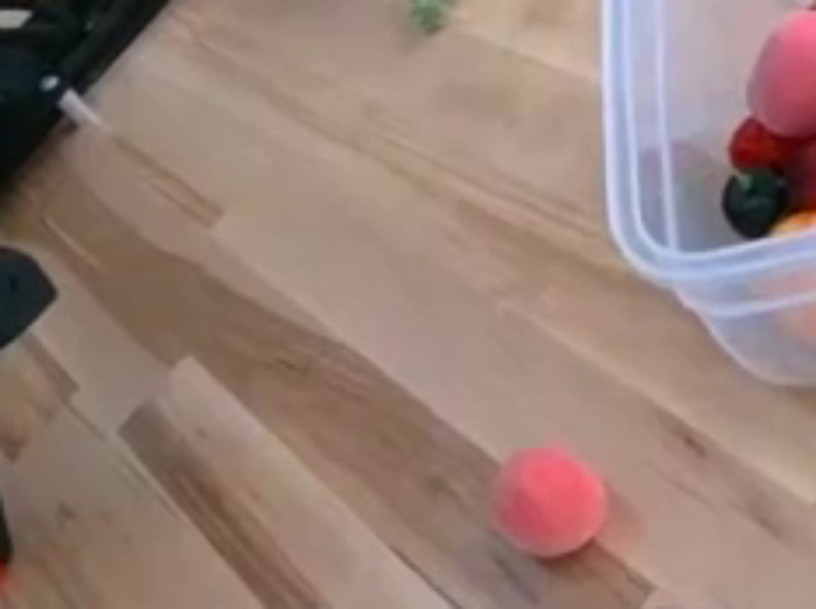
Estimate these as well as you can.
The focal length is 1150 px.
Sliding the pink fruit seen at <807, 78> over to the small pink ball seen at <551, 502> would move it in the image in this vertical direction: down.
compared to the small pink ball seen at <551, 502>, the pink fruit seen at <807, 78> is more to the right in this shot.
